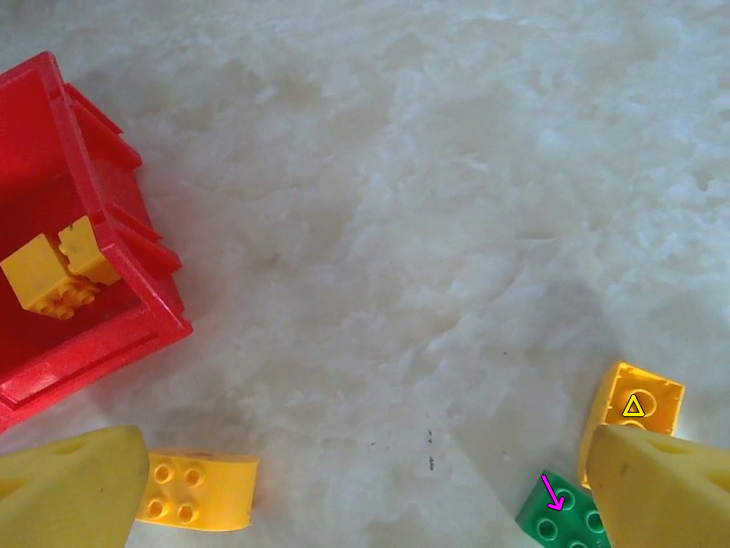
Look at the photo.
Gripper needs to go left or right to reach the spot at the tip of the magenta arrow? right
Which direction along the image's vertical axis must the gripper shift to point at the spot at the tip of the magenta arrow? down
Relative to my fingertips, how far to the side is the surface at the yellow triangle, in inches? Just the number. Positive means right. 5.3
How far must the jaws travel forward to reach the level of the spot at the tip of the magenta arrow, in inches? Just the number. 2.9
